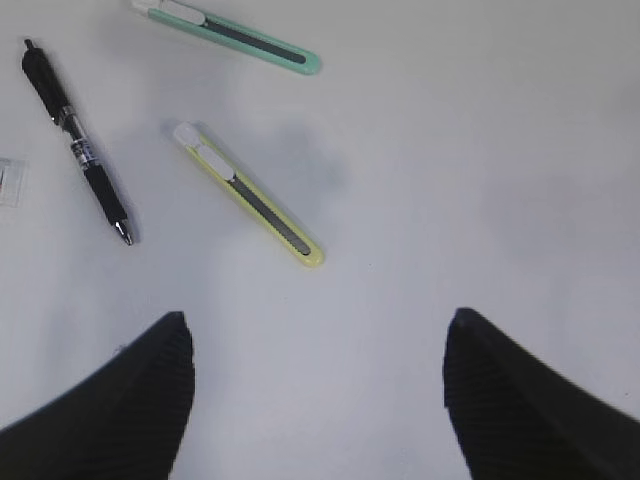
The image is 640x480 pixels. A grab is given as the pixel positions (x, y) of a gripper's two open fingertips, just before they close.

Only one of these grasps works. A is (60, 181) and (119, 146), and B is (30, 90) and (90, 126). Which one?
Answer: A

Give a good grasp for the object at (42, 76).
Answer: [[55, 154], [105, 131]]

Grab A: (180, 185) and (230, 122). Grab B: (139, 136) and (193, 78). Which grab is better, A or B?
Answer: A

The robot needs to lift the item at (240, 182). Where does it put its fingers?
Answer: [[230, 216], [270, 176]]

